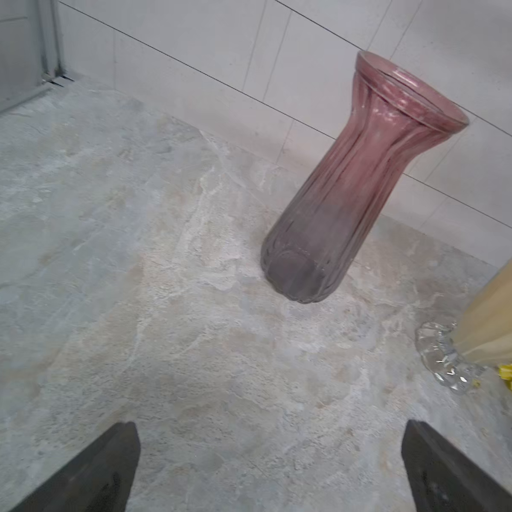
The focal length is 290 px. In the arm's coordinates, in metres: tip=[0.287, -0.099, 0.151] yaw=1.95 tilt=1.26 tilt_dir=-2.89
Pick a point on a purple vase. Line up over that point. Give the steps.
Purple vase: pixel (404, 118)
Spot straight below the gripper: (193, 494)
Offset right in the image: about 0.073 m
Offset up in the image: about 0.174 m
Image right, in the arm's axes = (cos(yaw), sin(yaw)) = (cos(1.95), sin(1.95)) = (-0.370, 0.929)
Image up, in the arm's axes = (-sin(yaw), cos(yaw)) = (-0.929, -0.370)
Move = offset right * image right + offset up * image up = 0.073 * (-0.370, 0.929) + 0.174 * (-0.929, -0.370) = (-0.189, 0.003) m
Goal = tip + move = (0.287, -0.099) + (-0.189, 0.003) = (0.098, -0.096) m
Distance to move = sqrt((-0.189)^2 + 0.003^2) = 0.189 m
Lined up before moving (within 0.02 m)? 0.189 >= 0.02, so no
